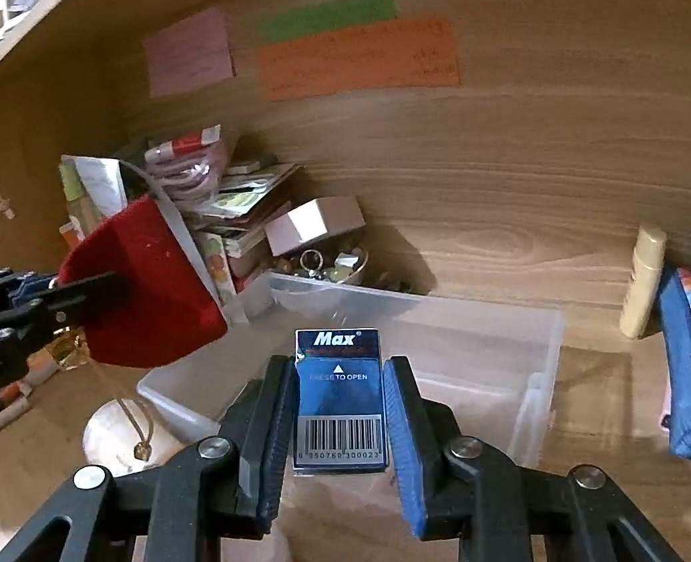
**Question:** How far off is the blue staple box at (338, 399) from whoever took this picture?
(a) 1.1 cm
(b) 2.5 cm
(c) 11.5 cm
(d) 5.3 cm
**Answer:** (c)

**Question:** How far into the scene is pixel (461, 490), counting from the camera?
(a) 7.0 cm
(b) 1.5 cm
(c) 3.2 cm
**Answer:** (a)

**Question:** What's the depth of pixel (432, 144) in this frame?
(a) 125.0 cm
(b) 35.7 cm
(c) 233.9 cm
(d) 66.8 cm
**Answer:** (b)

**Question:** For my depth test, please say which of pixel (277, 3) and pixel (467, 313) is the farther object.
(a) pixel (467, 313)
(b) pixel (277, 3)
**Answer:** (b)

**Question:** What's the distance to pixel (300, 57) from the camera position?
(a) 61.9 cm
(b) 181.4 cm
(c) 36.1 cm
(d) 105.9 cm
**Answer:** (c)

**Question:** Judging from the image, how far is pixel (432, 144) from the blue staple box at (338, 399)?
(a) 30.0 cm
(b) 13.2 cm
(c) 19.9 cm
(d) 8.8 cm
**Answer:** (a)

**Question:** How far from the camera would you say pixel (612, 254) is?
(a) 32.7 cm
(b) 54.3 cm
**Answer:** (a)

